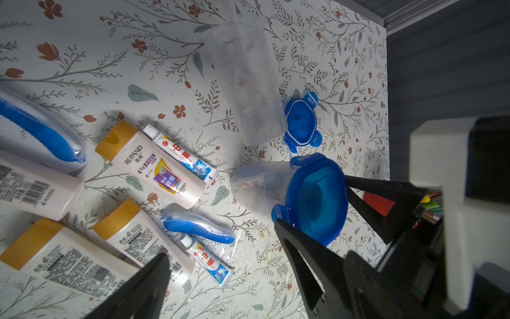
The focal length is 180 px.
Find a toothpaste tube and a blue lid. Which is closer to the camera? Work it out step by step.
Toothpaste tube: at (197, 166), depth ≈ 24.2 cm
Blue lid: at (314, 209), depth ≈ 17.1 cm
Comparison: 17.1 < 24.2
Closer: blue lid
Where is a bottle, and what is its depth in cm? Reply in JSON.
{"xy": [126, 147], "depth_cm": 18.9}
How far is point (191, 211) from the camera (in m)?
0.252
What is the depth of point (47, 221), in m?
0.167
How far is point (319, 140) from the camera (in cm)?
37.5
